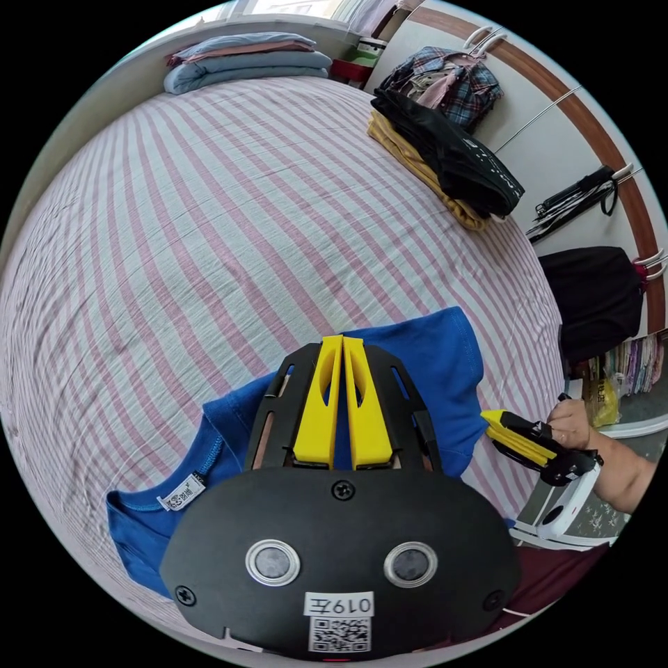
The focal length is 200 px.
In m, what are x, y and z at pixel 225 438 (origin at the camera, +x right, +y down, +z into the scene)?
(-0.096, 0.086, 0.140)

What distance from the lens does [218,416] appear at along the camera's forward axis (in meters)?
0.14

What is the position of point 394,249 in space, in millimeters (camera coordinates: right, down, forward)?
(79, -121, 243)

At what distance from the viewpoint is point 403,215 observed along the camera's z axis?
25.9 centimetres

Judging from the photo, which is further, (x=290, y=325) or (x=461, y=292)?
(x=461, y=292)

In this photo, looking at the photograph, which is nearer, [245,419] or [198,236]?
[245,419]

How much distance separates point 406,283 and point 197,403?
0.28 m

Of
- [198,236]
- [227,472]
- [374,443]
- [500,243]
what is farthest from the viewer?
[500,243]

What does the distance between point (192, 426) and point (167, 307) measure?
0.404ft

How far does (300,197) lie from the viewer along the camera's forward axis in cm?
21.7

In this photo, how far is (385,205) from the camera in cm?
25.3

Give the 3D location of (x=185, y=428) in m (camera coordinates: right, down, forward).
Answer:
(-0.148, 0.088, 0.144)

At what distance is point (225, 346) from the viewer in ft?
0.56

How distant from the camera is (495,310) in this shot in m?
0.29

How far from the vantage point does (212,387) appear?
0.16m

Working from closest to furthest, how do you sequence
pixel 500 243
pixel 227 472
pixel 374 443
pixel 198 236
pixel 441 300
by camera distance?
pixel 374 443, pixel 227 472, pixel 198 236, pixel 441 300, pixel 500 243

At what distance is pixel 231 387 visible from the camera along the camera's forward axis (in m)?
0.17

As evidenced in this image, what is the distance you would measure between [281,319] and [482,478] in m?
0.42

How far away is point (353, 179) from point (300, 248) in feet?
0.55

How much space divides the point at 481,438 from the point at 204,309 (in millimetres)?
424

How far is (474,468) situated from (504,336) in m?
0.24

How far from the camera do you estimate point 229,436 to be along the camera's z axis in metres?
0.14

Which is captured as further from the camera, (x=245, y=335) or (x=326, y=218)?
(x=326, y=218)
